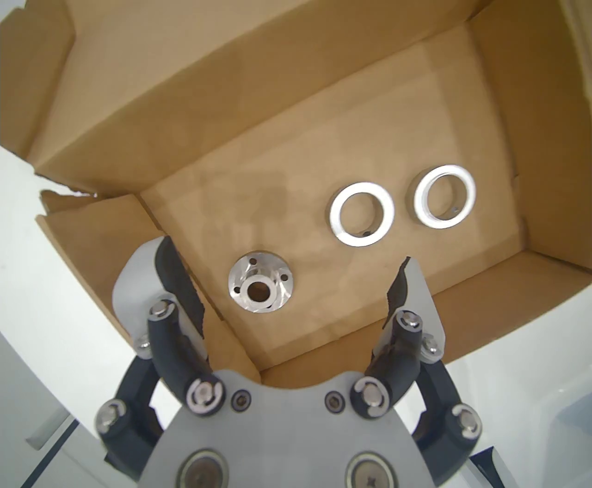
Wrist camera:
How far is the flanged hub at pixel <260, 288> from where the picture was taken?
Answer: About 18.7 centimeters from the camera.
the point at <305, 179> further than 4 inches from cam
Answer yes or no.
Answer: Yes
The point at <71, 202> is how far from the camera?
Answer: Somewhere near 13.2 centimeters.
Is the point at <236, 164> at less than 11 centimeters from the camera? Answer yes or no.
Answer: No
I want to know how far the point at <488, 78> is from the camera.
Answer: Approximately 15.5 centimeters.
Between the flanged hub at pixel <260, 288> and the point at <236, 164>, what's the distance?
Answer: About 10.2 centimeters, straight-line.
